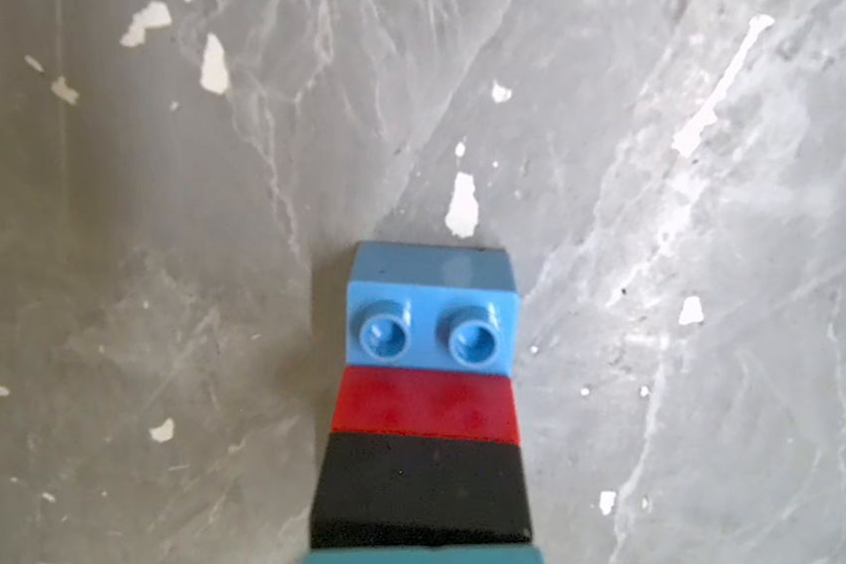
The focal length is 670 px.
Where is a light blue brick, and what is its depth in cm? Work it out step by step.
Position in the image: (428, 299)
Endpoints: (347, 303), (518, 313)
Size in pixels = √((518 − 347)² + (313 − 303)²) = 171 px
Physical size ≈ 3.1 cm
Depth = focal length × physical size / size in pixels = 670 × 3.1 / 171 = 12.1 cm
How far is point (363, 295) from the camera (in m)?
0.120
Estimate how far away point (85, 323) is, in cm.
14.4
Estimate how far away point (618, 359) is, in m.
0.147
